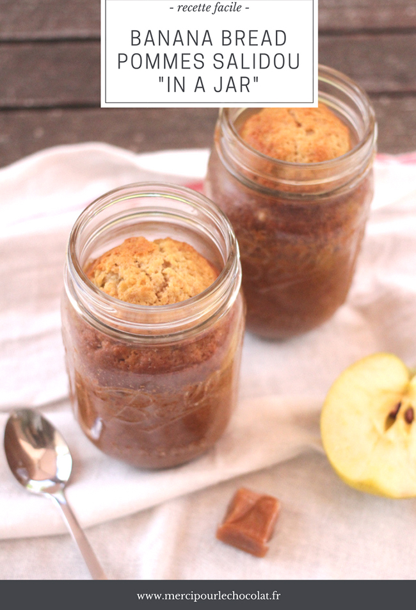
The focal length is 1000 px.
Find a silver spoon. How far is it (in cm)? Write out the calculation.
Pixel: (45, 470)
Edges: (16, 410), (100, 579)
Apparent size = sqrt((100 - 16)^2 + (579 - 410)^2) = 189 px
True size ≈ 8.6 cm
Depth = focal length * true size / apparent size = 1000 * 8.6 / 189 = 45.5 cm
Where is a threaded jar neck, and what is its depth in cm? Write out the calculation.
Pixel: (152, 224)
Edges: (66, 264), (237, 251)
Apparent size = sqrt((237 - 66)^2 + (264 - 251)^2) = 171 px
True size ≈ 7.2 cm
Depth = focal length * true size / apparent size = 1000 * 7.2 / 171 = 42.1 cm
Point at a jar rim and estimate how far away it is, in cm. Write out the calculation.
Pixel: (152, 313)
Edges: (65, 284), (238, 256)
Apparent size = sqrt((238 - 65)^2 + (284 - 256)^2) = 175 px
True size ≈ 6.8 cm
Depth = focal length * true size / apparent size = 1000 * 6.8 / 175 = 38.9 cm
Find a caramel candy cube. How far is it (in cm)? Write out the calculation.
Pixel: (249, 521)
Edges: (239, 548), (261, 493)
Apparent size = sqrt((261 - 239)^2 + (548 - 493)^2) = 59 px
True size ≈ 2.6 cm
Depth = focal length * true size / apparent size = 1000 * 2.6 / 59 = 44.1 cm
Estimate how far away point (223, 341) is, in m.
0.409
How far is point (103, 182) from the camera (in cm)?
56.8
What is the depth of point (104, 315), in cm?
38.9
